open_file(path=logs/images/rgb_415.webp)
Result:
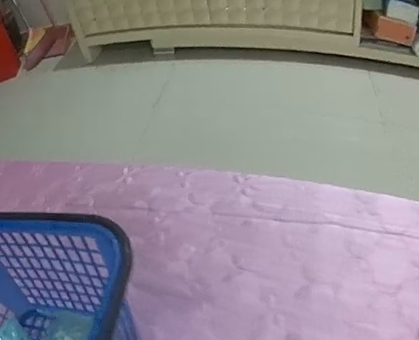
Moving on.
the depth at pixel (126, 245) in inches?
I'd say 9.4 in.
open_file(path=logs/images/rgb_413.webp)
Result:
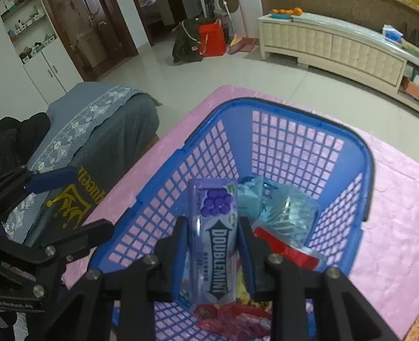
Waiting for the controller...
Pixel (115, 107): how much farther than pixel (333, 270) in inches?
18.9 in farther.
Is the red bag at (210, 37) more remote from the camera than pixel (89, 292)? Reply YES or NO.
YES
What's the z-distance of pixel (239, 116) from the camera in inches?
Close to 8.6 in.
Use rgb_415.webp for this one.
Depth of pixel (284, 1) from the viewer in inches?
I'd estimate 50.8 in.
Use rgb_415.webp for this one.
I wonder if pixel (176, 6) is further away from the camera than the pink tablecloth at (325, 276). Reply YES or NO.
YES
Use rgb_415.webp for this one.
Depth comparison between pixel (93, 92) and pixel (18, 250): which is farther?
Pixel (93, 92) is the more distant one.
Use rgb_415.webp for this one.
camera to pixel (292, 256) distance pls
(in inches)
Estimated at 14.2 in.
